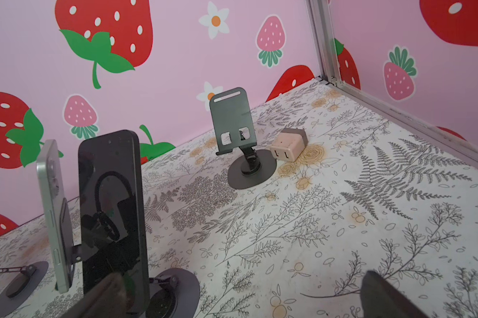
Edge to edge, the small beige cube spans 0.044m.
From the small beige cube seen at (288,144) to the phone stand seen at (252,168) it is 0.066m.
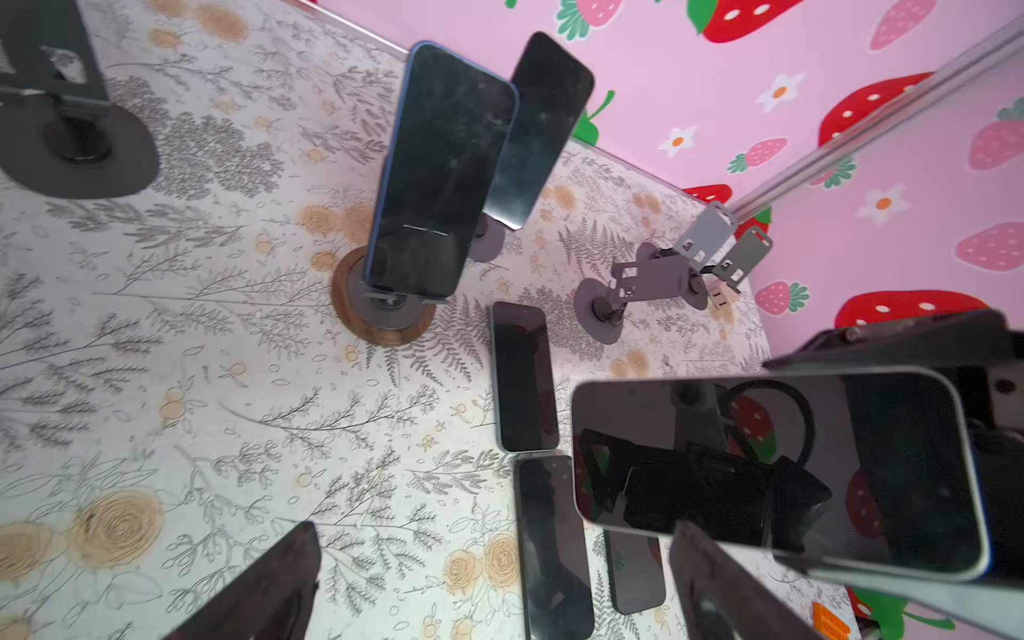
Edge to edge, the blue-edged phone seen at (456,103) spans 0.070m.
